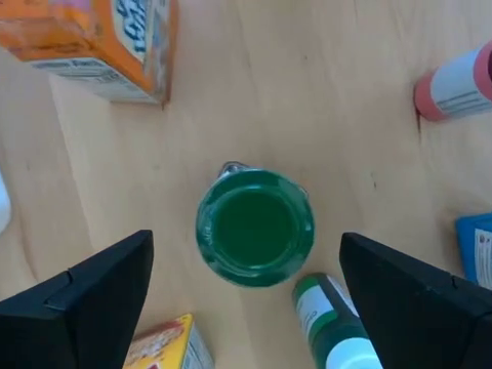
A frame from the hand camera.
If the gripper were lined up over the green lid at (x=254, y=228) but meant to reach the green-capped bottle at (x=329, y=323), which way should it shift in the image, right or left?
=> right
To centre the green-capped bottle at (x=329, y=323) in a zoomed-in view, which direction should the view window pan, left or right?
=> right
